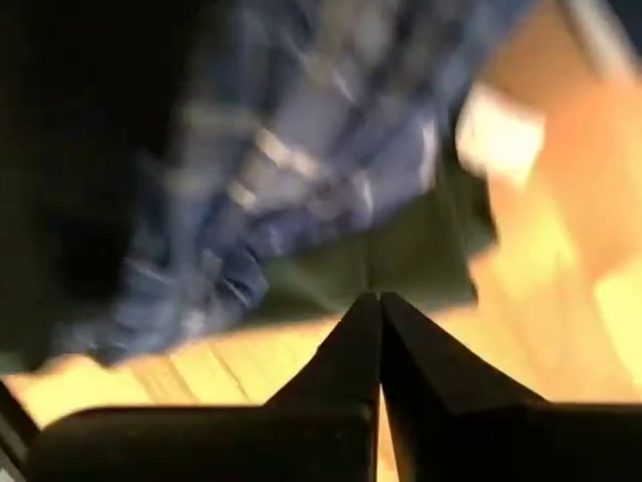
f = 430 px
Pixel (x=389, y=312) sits 88 mm from the camera.
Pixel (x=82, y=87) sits 182 mm from the camera.
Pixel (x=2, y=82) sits 179 mm from the camera.
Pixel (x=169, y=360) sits 271 mm from the camera.
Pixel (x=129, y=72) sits 181 mm from the camera.
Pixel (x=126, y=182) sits 187 mm from the camera.
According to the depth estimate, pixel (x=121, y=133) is 184 mm from the camera.
